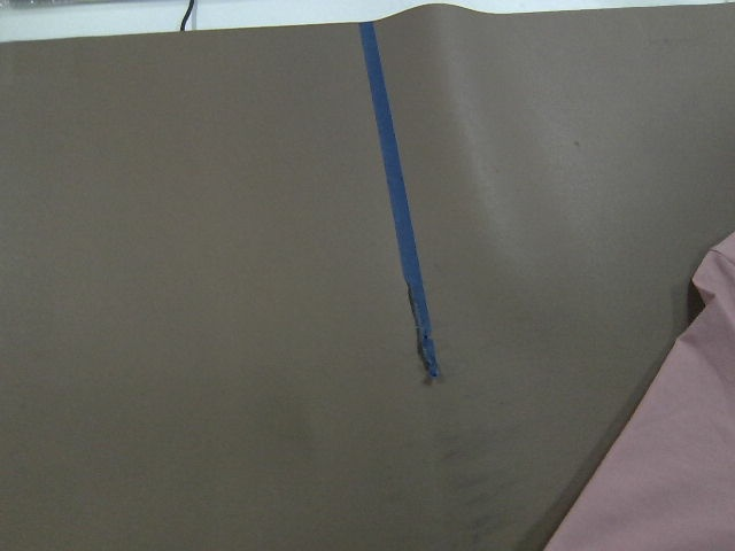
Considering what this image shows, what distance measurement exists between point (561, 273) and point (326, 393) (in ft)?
0.49

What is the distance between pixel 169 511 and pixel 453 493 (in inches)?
5.17

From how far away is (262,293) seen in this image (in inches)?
11.35

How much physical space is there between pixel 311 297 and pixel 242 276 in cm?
4.0

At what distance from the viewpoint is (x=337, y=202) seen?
31.4cm

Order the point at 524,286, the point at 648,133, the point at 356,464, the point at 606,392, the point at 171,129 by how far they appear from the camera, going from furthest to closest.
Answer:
the point at 648,133 > the point at 171,129 > the point at 524,286 > the point at 606,392 > the point at 356,464

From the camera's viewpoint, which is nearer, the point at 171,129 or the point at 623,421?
the point at 623,421

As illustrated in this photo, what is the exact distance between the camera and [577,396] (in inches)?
10.91

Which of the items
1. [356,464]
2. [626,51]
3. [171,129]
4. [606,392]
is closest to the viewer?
[356,464]

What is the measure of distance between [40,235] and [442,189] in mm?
229

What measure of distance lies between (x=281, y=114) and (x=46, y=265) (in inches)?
6.34

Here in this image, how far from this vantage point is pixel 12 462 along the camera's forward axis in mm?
247

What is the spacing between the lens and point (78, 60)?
1.127ft

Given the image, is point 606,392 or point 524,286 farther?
point 524,286

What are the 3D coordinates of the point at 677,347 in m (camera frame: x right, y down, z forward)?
(0.168, 0.037, 0.291)

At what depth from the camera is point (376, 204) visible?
0.32m

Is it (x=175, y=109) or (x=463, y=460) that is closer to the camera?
(x=463, y=460)

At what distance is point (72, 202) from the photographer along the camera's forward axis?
0.993ft

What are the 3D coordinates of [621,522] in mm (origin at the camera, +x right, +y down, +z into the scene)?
(120, 116, 253)

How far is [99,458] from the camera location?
250mm

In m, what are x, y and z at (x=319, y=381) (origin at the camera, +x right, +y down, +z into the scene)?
(-0.024, 0.052, 0.271)

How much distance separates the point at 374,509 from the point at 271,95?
252 millimetres

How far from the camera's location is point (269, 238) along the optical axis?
0.30 m
